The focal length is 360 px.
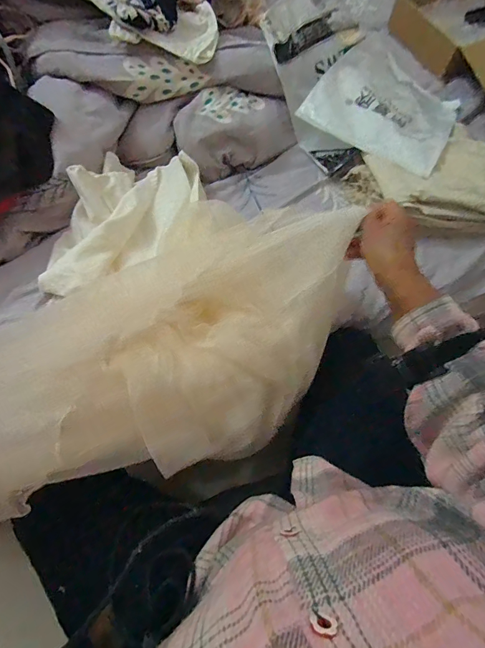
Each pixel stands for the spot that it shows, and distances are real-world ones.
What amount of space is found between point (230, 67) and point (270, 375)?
22.82 inches

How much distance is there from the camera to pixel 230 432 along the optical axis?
501 mm

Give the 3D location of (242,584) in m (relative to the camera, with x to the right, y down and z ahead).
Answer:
(0.000, 0.184, 0.252)

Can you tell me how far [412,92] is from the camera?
86.0 cm

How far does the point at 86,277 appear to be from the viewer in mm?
564

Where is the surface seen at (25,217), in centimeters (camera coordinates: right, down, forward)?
(-37.3, -18.3, 61.1)

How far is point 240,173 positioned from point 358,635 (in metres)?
0.719

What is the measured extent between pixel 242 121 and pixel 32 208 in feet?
1.338

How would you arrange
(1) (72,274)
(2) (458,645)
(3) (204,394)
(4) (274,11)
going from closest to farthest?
(2) (458,645), (3) (204,394), (1) (72,274), (4) (274,11)

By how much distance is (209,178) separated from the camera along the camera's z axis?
725 millimetres

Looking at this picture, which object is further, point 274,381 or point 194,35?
point 194,35

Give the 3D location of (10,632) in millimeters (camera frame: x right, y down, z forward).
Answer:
(-530, 705, 814)

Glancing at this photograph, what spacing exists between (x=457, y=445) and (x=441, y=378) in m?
0.066

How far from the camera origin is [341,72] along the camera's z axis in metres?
0.779

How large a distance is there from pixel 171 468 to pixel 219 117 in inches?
24.12

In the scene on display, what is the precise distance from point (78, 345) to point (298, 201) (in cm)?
46.3

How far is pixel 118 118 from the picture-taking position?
66.4 cm

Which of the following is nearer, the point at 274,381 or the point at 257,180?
the point at 274,381

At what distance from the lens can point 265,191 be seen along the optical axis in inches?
28.76

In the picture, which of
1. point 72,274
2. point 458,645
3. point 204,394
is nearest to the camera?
point 458,645

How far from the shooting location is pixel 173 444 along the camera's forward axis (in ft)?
1.522

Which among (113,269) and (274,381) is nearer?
(274,381)

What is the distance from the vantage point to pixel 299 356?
50.9 centimetres
